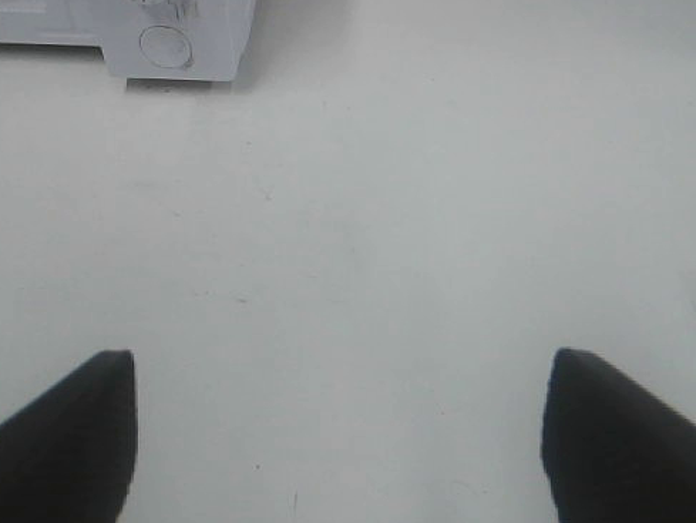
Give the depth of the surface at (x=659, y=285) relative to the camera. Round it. Close to 43cm.
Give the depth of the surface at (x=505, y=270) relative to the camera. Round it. Close to 43cm.
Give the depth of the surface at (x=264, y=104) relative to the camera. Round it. Close to 52cm.
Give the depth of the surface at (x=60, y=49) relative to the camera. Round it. Close to 55cm.
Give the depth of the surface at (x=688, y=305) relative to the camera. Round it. Close to 42cm.
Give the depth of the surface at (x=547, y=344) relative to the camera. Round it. Close to 40cm.
